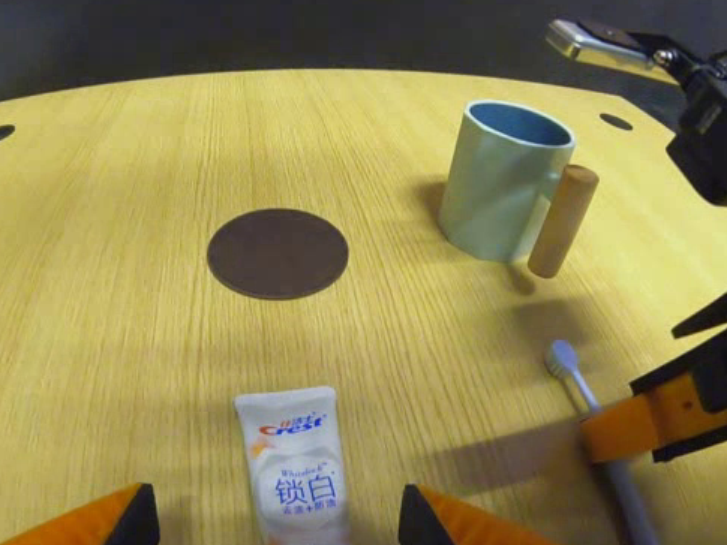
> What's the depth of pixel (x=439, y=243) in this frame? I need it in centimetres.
35.0 centimetres.
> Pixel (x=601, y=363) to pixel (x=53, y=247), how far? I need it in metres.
0.405 metres.
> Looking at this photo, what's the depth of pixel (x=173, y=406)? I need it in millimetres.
232 millimetres.
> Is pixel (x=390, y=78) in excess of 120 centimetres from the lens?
No.
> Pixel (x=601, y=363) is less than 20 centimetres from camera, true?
No.
